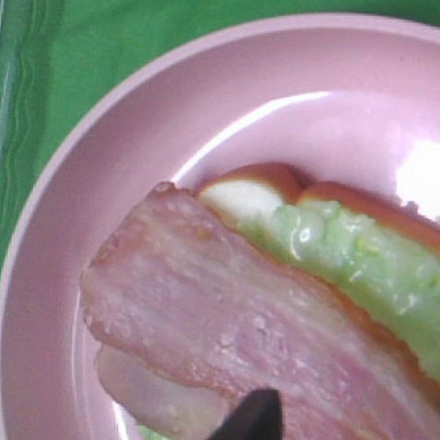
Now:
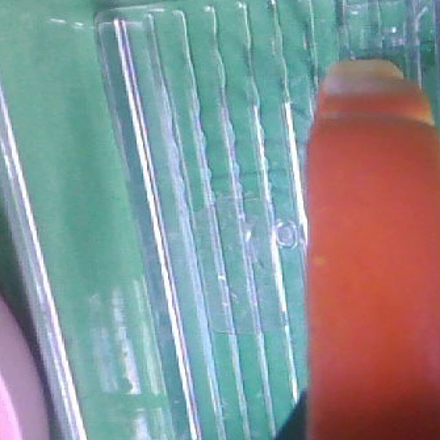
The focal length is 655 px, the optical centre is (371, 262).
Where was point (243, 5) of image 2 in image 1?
out of view
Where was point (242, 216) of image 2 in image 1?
out of view
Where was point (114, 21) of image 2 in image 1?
out of view
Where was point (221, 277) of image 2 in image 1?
out of view
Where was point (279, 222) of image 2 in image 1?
out of view
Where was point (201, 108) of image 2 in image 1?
out of view
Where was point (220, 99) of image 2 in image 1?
out of view
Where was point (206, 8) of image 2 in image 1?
out of view
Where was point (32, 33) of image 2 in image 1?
out of view
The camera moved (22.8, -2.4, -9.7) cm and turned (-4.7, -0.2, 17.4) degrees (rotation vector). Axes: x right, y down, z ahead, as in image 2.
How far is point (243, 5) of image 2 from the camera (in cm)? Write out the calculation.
Match in image 1: out of view, so can't triangulate
Depth ≈ 21.4 cm
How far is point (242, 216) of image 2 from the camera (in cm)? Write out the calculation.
Match in image 1: out of view, so can't triangulate
Depth ≈ 23.5 cm
